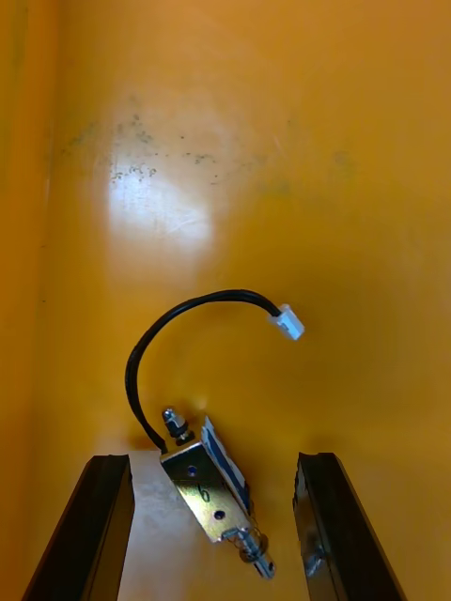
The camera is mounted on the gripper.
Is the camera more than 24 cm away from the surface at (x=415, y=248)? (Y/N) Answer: N
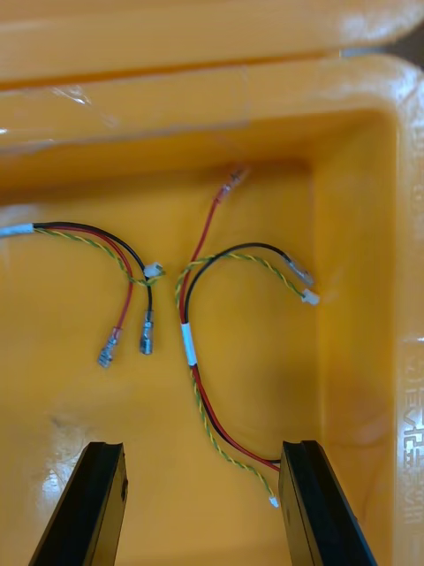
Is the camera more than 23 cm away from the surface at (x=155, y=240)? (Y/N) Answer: N
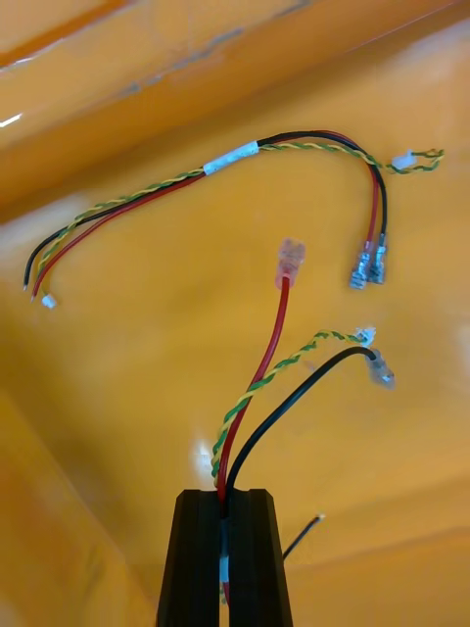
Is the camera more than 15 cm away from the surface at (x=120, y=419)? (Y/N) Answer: Y
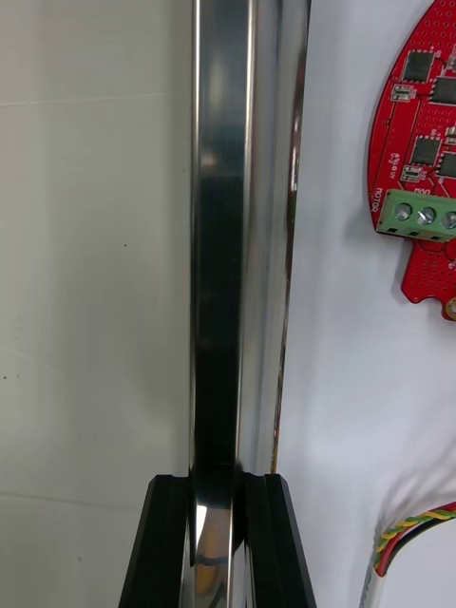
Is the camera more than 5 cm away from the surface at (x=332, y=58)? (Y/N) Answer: Y
